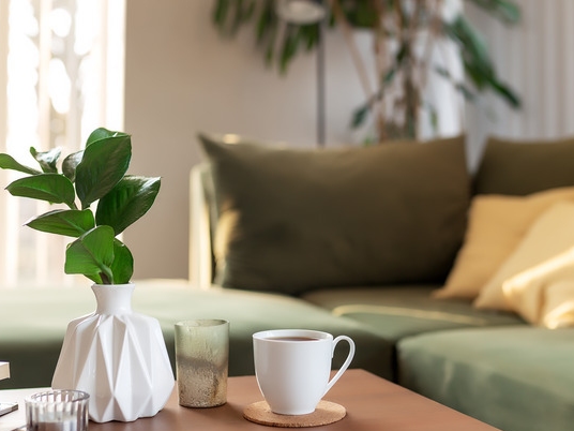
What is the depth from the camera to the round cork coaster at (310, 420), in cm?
74.5
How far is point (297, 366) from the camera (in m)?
0.739
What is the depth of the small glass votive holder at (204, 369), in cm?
79.7
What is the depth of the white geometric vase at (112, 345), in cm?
73.5
